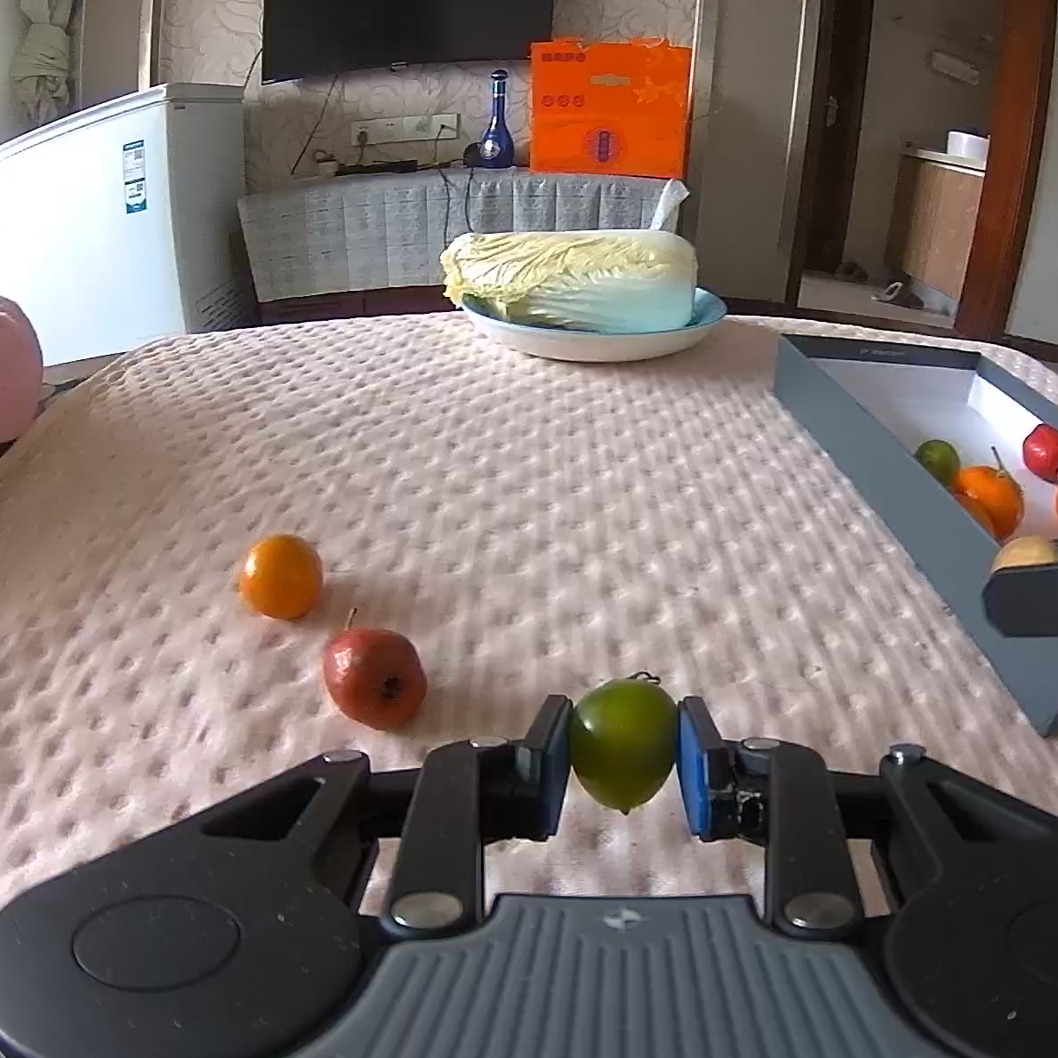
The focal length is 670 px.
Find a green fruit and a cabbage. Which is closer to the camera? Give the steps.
Green fruit: pixel (625, 743), depth ≈ 13.7 cm
Cabbage: pixel (574, 276), depth ≈ 44.6 cm
Depths: 13.7 < 44.6
Closer: green fruit
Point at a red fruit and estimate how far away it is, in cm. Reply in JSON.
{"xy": [374, 677], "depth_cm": 18.0}
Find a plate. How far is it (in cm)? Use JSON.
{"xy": [597, 339], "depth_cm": 42.1}
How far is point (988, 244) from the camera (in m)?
2.224
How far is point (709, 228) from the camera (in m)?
1.988
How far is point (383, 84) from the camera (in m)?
1.588
